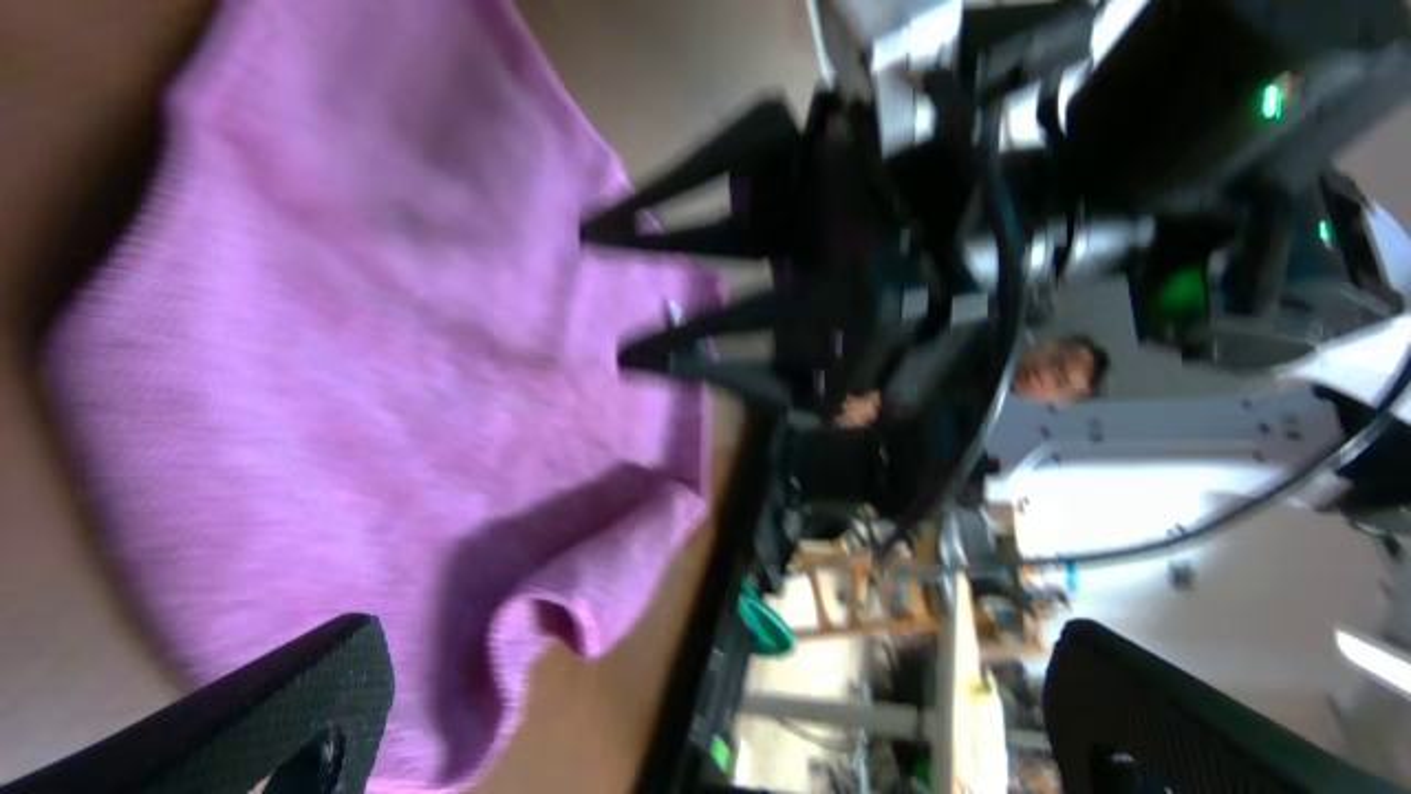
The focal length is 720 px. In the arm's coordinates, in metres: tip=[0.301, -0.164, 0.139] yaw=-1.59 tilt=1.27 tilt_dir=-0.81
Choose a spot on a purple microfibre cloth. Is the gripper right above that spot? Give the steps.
Purple microfibre cloth: pixel (369, 440)
Spot straight below the gripper: (62, 626)
Gap right in the image ≈ 0.072 m
Gap up in the image ≈ 0.057 m
Image right, in the arm's axes = (cos(yaw), sin(yaw)) = (cos(-1.59), sin(-1.59)) = (-0.019, -1.000)
Image up, in the arm's axes = (-sin(yaw), cos(yaw)) = (1.000, -0.019)
Move = gap right × image right + gap up × image up = 0.072 × (-0.019, -1.000) + 0.057 × (1.000, -0.019) = (0.056, -0.073) m
Goal = tip + move = (0.301, -0.164) + (0.056, -0.073) = (0.357, -0.237) m
Length of the move = √(0.056² + (-0.073)²) = 0.092 m
Lined up (within 0.02 m)? 0.092 ≥ 0.02, so no
